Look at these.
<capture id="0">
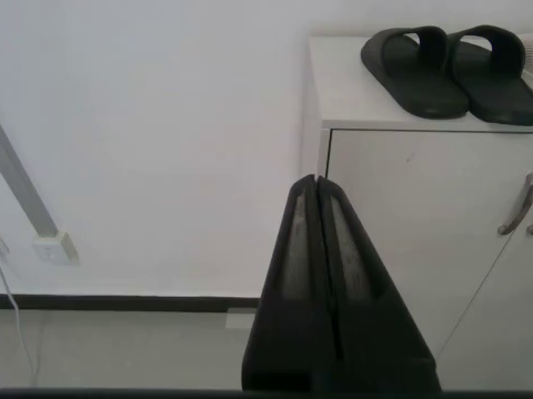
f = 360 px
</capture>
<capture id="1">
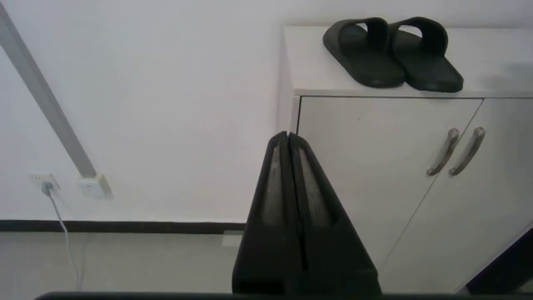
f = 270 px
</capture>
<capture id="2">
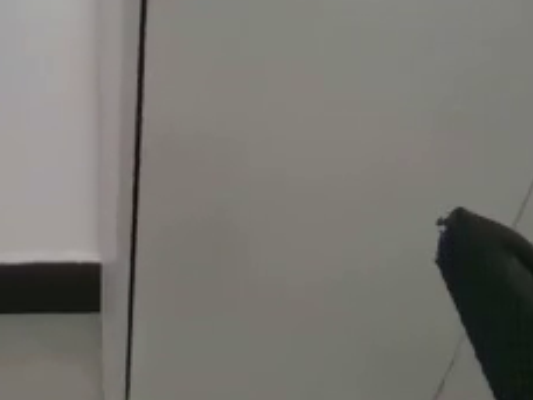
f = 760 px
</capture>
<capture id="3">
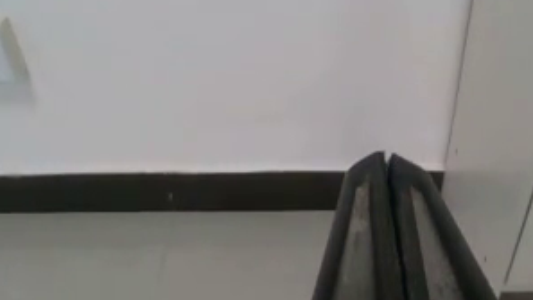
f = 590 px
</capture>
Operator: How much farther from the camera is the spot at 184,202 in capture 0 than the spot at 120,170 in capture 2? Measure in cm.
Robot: 34.1 cm
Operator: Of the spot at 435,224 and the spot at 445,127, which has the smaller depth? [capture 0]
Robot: the spot at 445,127
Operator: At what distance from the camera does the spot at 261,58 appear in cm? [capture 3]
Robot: approximately 69.9 cm
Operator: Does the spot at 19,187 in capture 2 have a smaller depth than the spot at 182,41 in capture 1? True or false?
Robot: false
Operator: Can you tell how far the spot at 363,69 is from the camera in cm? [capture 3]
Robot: approximately 69.9 cm
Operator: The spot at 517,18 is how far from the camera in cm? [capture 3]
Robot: approximately 50.3 cm
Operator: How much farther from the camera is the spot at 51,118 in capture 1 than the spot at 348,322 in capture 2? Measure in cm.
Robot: 12.5 cm
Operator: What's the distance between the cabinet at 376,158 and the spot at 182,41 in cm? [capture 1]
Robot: approximately 44.5 cm
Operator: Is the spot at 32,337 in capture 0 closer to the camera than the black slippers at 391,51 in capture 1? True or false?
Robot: false
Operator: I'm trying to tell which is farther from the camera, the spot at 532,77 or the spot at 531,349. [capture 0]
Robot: the spot at 531,349
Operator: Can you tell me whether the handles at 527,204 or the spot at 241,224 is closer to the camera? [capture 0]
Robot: the handles at 527,204
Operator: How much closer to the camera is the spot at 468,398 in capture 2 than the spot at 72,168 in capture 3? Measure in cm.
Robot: 18.4 cm
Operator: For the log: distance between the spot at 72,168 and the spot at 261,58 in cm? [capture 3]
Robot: approximately 30.0 cm
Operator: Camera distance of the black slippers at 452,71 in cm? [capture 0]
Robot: approximately 39.0 cm
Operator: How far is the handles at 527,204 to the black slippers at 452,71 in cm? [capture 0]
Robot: approximately 17.2 cm
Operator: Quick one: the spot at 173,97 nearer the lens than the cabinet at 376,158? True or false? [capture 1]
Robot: false
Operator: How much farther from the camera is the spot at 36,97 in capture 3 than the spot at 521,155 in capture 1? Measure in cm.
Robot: 32.4 cm
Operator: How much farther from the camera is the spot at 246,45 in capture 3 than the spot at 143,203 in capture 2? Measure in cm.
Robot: 25.6 cm
